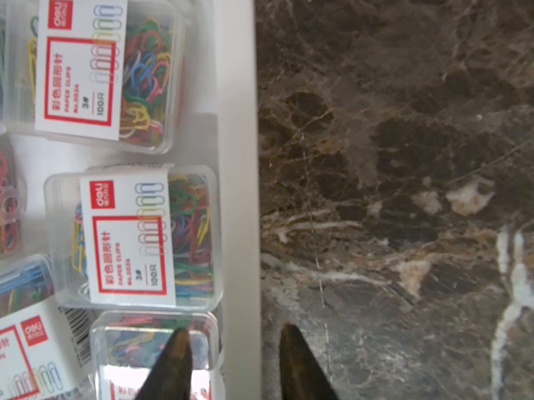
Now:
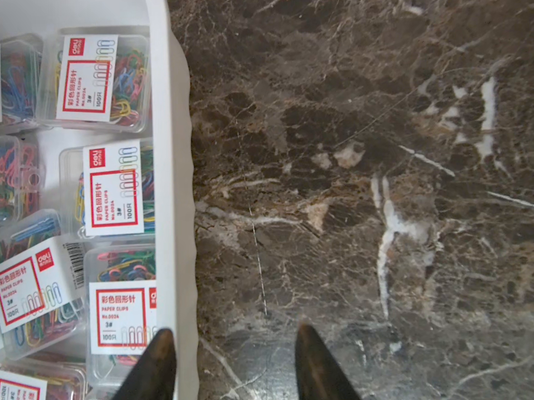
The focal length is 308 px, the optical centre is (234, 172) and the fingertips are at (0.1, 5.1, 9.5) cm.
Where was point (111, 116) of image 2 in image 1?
[120, 130]
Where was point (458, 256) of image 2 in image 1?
out of view
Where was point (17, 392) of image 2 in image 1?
out of view
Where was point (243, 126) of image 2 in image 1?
[312, 143]
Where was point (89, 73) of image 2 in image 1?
[83, 61]
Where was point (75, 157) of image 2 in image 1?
[69, 186]
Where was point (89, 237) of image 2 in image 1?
[95, 302]
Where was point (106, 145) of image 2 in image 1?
[115, 176]
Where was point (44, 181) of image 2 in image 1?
[25, 203]
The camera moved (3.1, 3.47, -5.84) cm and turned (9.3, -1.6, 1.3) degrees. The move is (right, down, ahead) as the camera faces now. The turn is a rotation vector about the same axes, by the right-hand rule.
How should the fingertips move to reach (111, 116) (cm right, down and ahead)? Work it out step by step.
Match in image 1: (120, 130)
Lens distortion: small
With the camera's turn undone = (120, 130) rotated by (-9.3, 1.6, -1.3) degrees = (130, 183)
Shift in y = 183 - 116 = 67 px
Pixels from centre = 183 - 172 = 11 px
Depth = (focal length × move down - pixels from centre × move ahead) / shift = (308 × 3.47 - 11 × (-5.84)) / 67 = (1068.76 - (-64.24)) / 67 = 1133 / 67 = 16.9 cm
Right of the camera ≈ -6.8 cm
Down from the camera ≈ -2.9 cm
Offset = (right, down, depth) - fingertips = (-6.8, -2.9, 16.9) - (0.1, 5.1, 9.5) = (-6.9, -8.0, 7.4) cm
If I closed now, would that point be between the fingertips? no
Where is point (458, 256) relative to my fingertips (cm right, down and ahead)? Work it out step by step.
Match in image 1: out of view, so can't triangulate
Depth by eye ≈ 15.9 cm
Right of the camera ≈ 11.6 cm
Down from the camera ≈ 4.1 cm
Offset = (right, down, depth) - fingertips = (11.6, 4.1, 15.9) - (0.1, 5.1, 9.5) = (11.5, -1.0, 6.4) cm
If I closed now, would that point be between the fingertips? no
